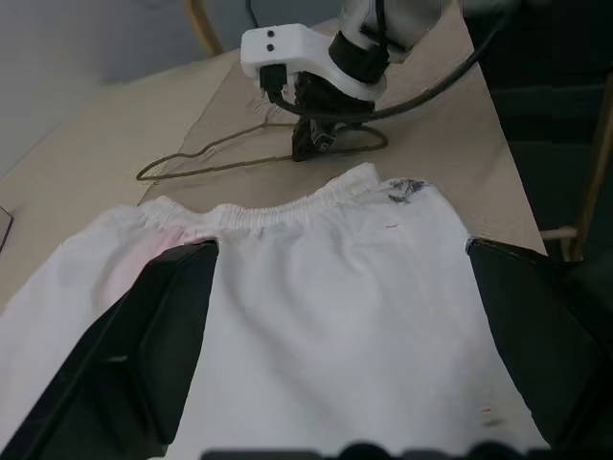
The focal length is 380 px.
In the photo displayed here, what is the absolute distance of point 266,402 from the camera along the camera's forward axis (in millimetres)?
205

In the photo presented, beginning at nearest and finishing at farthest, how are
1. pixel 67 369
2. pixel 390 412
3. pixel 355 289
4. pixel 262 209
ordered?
1. pixel 67 369
2. pixel 390 412
3. pixel 355 289
4. pixel 262 209

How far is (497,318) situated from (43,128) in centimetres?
85.0

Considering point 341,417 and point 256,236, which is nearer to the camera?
point 341,417

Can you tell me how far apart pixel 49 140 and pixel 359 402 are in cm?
78.2

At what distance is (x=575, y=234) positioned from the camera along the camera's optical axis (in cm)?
94.4

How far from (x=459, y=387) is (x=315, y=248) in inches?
5.25

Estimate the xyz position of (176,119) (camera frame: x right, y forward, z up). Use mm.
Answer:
(-200, 576, 168)

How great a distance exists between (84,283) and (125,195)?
15.8 centimetres

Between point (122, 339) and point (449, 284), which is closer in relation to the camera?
point (122, 339)

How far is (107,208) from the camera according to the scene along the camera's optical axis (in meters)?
0.444

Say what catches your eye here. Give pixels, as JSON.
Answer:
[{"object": "wire hanger", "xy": [240, 154]}]

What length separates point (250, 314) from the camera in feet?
0.810

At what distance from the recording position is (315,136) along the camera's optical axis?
348mm

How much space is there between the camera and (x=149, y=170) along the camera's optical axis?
1.574 ft

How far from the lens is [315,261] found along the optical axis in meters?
0.269

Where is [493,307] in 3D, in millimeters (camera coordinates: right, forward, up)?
(46, 93, -19)

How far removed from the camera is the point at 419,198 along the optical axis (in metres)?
0.271
